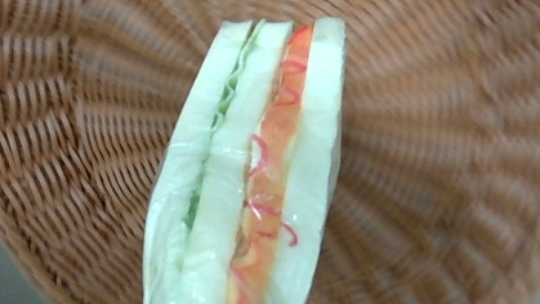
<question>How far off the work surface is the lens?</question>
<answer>About 10.6 inches</answer>
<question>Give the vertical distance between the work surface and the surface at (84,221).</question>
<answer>About 1.0 inches</answer>
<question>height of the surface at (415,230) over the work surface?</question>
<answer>About 0.6 inches</answer>
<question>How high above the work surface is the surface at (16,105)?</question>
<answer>About 1.4 inches</answer>
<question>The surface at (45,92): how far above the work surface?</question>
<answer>About 0.9 inches</answer>
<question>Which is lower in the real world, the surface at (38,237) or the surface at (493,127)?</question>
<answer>The surface at (493,127)</answer>
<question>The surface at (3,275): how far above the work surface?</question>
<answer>About 0.0 inches</answer>
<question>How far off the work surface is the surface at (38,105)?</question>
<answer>About 1.0 inches</answer>
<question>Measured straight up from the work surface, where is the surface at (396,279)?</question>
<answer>About 0.8 inches</answer>
